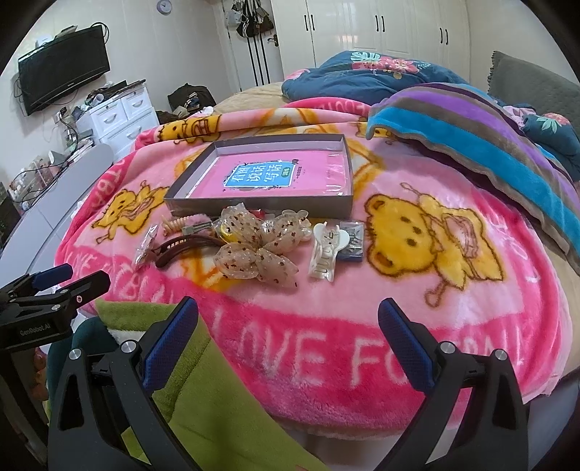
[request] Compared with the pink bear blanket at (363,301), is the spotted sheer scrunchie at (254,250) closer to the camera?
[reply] No
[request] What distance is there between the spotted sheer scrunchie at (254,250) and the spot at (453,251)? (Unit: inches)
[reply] 9.9 inches
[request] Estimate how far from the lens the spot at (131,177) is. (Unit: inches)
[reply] 19.0 inches
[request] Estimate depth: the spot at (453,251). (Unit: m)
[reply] 0.228 metres
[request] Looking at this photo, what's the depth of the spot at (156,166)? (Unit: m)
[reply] 0.516 metres
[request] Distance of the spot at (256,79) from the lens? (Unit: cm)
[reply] 272.4 centimetres
